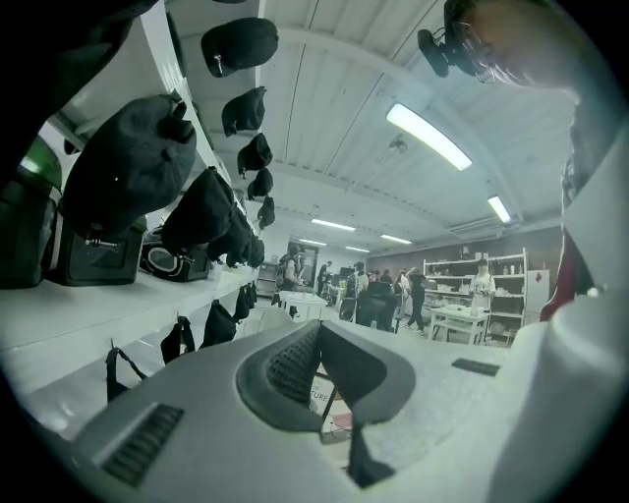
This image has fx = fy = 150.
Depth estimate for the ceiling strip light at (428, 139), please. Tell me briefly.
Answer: The estimated depth of the ceiling strip light at (428, 139) from the camera is 1.029 m.
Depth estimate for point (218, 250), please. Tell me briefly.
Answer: The estimated depth of point (218, 250) from the camera is 0.500 m.
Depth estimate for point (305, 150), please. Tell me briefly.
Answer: The estimated depth of point (305, 150) from the camera is 1.970 m.
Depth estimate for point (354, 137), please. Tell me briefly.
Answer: The estimated depth of point (354, 137) from the camera is 1.603 m.
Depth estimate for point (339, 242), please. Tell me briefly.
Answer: The estimated depth of point (339, 242) from the camera is 4.523 m.
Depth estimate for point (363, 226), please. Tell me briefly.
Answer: The estimated depth of point (363, 226) from the camera is 4.319 m.
